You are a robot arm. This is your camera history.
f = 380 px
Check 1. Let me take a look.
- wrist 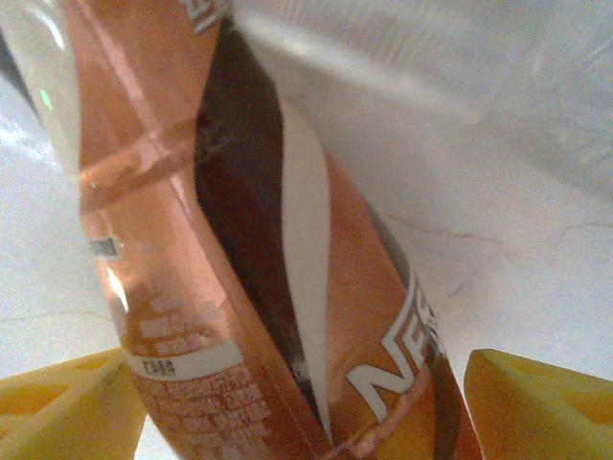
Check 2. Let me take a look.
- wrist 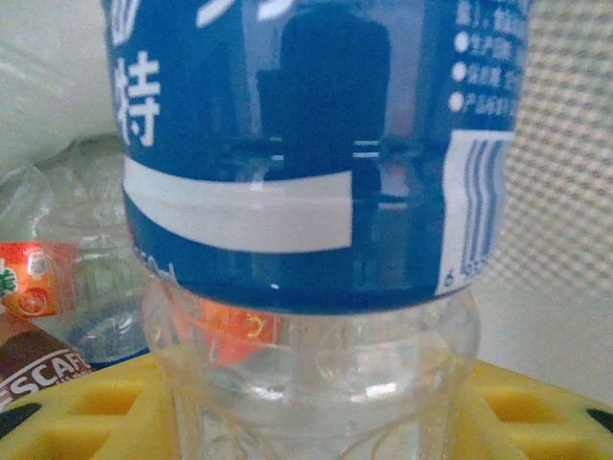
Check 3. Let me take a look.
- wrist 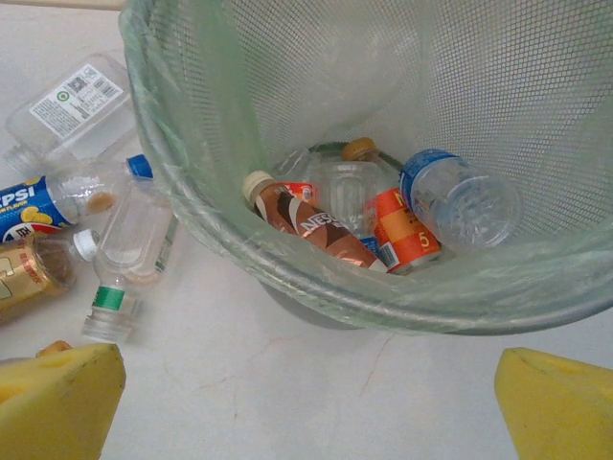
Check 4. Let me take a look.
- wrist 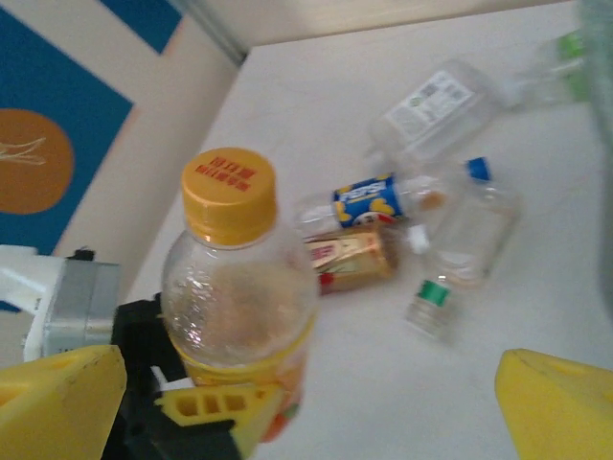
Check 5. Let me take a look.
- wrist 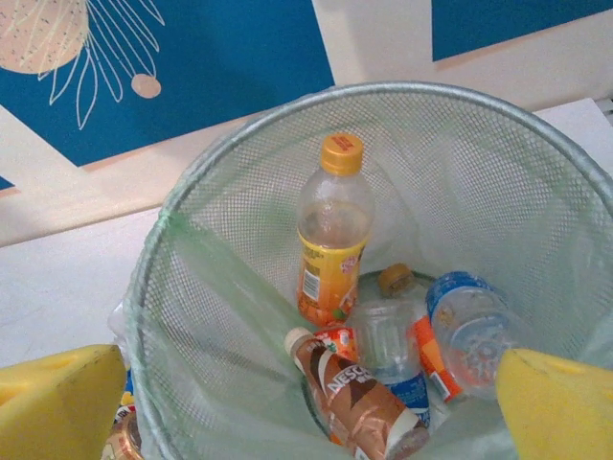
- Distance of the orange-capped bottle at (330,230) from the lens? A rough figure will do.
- About 30 centimeters.
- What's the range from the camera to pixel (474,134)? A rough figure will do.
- About 24 centimeters.
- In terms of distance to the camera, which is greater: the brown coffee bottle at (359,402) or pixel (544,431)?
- The brown coffee bottle at (359,402).
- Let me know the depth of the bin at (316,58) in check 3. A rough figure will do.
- About 30 centimeters.
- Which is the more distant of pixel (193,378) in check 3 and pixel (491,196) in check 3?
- Pixel (193,378) in check 3.
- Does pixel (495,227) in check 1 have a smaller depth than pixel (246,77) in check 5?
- Yep.
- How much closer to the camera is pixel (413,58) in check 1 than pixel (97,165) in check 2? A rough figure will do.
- 17 centimeters.
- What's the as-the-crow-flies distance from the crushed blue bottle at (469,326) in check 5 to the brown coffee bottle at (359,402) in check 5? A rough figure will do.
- About 10 centimeters.
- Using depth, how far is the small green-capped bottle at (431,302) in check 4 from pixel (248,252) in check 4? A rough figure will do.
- About 28 centimeters.
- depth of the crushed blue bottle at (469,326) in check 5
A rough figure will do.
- About 27 centimeters.
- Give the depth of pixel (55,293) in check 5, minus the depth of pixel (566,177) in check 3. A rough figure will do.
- 41 centimeters.
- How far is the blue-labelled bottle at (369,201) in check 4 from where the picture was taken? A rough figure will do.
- About 43 centimeters.
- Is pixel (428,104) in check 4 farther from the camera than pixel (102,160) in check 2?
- Yep.
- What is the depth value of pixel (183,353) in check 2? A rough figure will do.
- About 7 centimeters.
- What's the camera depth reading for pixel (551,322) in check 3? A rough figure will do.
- About 13 centimeters.
